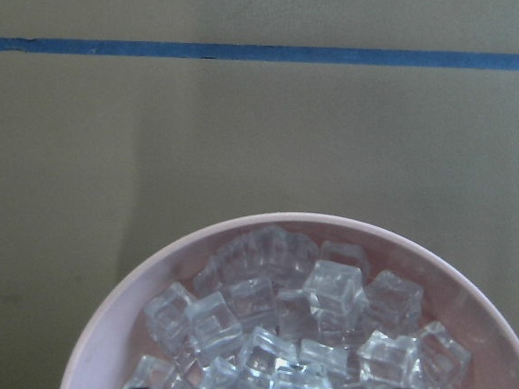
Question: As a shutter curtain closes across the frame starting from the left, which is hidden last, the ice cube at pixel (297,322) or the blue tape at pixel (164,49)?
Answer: the ice cube

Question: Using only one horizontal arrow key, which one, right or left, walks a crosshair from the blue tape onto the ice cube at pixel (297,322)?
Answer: right

